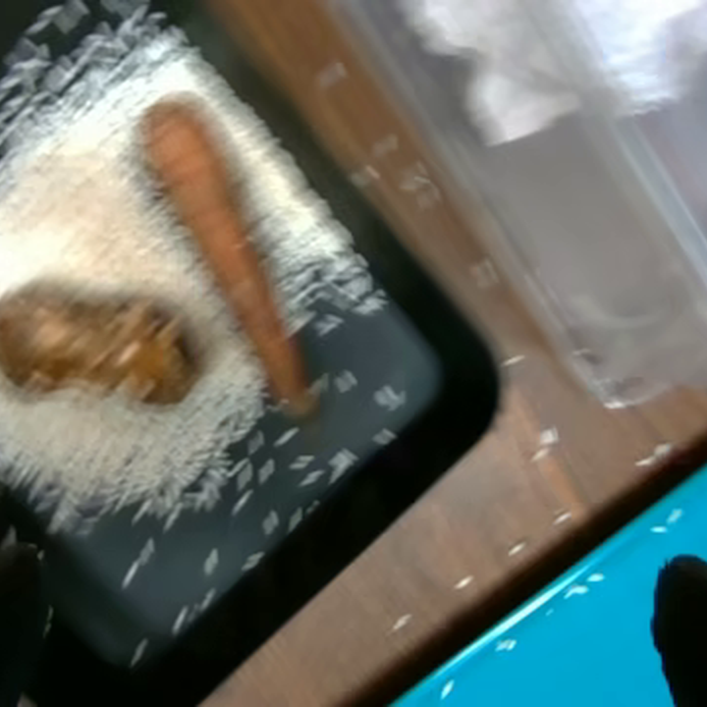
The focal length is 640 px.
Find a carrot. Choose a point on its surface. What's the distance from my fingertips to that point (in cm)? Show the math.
Where the fingertips would meet: at (346, 581), depth ≈ 9.5 cm
Carrot: at (179, 144), depth ≈ 20.9 cm
Ahead = object depth − fingertip depth = 20.9 − 9.5 = 11.4 cm
Right of the fingertips ≈ -5.6 cm
Down from the fingertips ≈ -10.3 cm
Straight-line distance = √(ahead² + right² + down²) = √(11.4² + (-5.6)² + (-10.3)²) = 16.4 cm
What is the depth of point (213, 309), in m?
0.235
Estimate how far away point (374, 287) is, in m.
0.249
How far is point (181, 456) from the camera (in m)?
0.236
